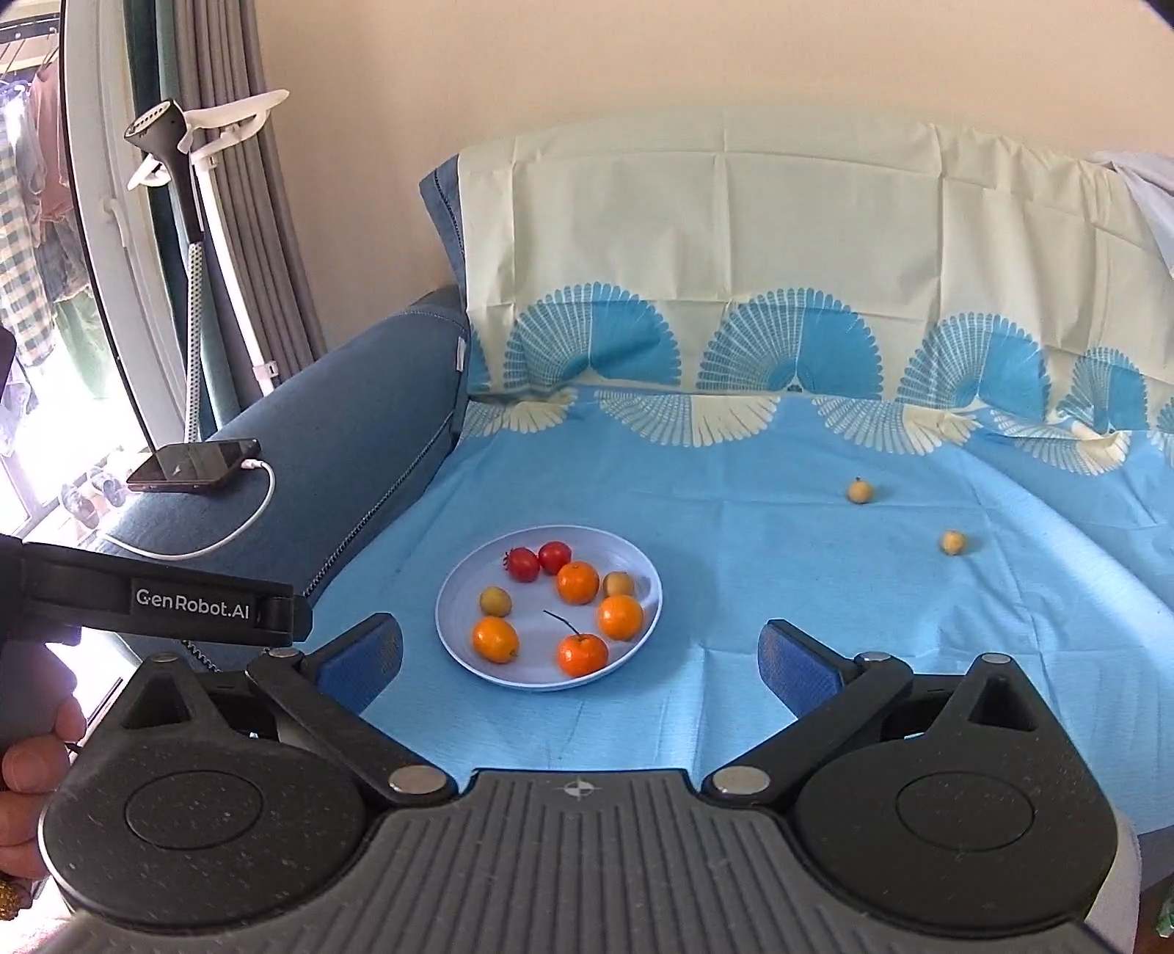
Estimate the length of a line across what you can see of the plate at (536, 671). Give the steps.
Actual span: about 19.4 cm
Edges: (436, 608), (660, 608)
Apparent span = 660 - 436 = 224 px
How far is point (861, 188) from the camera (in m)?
0.595
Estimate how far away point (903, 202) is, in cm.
58.4
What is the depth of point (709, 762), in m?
0.341
